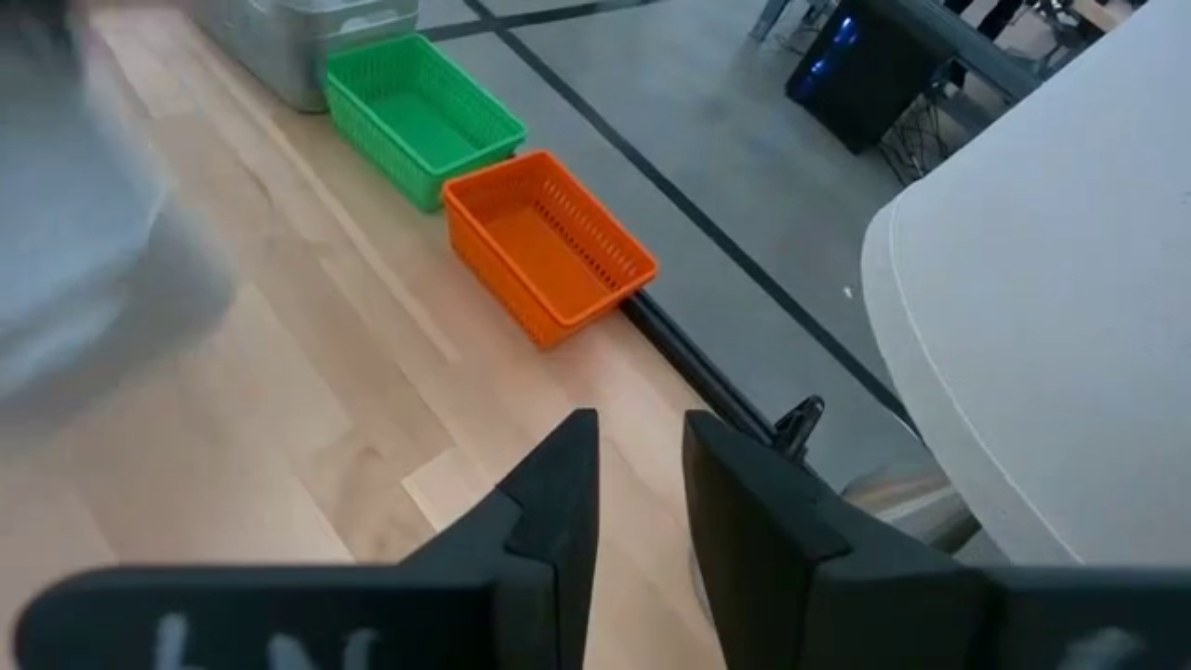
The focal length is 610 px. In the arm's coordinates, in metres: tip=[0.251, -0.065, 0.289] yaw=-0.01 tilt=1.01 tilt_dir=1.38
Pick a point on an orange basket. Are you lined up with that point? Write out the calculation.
Orange basket: pixel (548, 248)
Spot straight below the gripper: (464, 667)
Offset right in the picture ≈ 0.031 m
Offset up in the picture ≈ 0.333 m
Picture right, in the arm's axes = (cos(yaw), sin(yaw)) = (cos(-0.01), sin(-0.01)) = (1.000, -0.010)
Picture up, in the arm's axes = (-sin(yaw), cos(yaw)) = (0.010, 1.000)
Move = offset right * picture right + offset up * picture up = 0.031 * (1.000, -0.010) + 0.333 * (0.010, 1.000) = (0.034, 0.333) m
Target = tip + move = (0.251, -0.065) + (0.034, 0.333) = (0.285, 0.268) m
Distance to move = sqrt(0.034^2 + 0.333^2) = 0.335 m
Lined up (within 0.02 m)? 0.335 >= 0.02, so no
